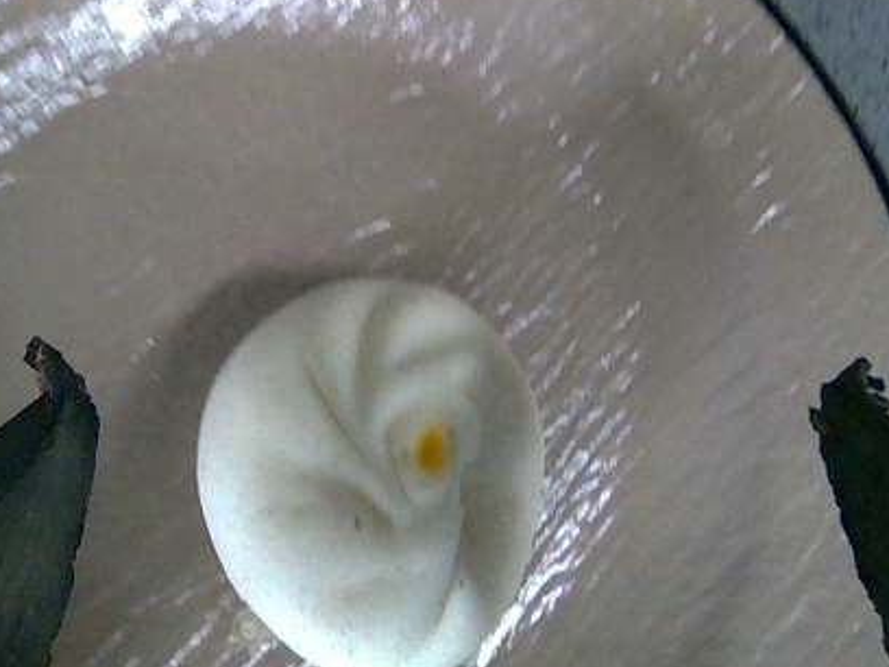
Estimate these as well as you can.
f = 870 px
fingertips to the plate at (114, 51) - left by 5.3 centimeters, up by 2.1 centimeters, forward by 6.8 centimeters
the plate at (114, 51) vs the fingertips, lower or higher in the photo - higher
